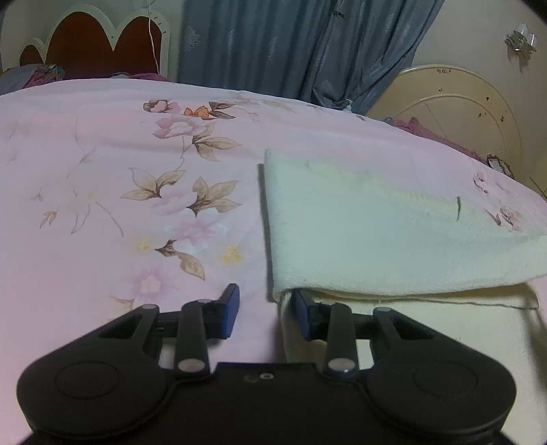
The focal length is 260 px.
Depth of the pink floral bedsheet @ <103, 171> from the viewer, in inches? 7.7in.
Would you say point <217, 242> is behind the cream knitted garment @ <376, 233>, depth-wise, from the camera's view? No.
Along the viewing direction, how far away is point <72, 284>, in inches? 4.9in.
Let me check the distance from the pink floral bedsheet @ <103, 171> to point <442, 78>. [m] 1.830m.
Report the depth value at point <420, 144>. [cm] 41.8cm.
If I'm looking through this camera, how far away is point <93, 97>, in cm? 28.2cm.
